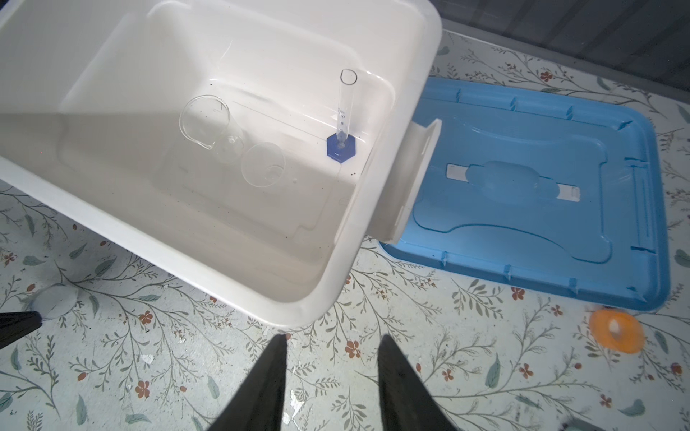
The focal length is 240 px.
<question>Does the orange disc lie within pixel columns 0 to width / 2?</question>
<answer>No.</answer>
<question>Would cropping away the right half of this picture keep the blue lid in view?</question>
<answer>No.</answer>
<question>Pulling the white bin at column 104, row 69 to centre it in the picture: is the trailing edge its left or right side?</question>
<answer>Left.</answer>
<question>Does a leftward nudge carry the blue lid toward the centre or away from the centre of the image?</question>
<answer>Toward the centre.</answer>
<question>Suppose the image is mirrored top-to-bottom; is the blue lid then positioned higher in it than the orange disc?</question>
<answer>No.</answer>
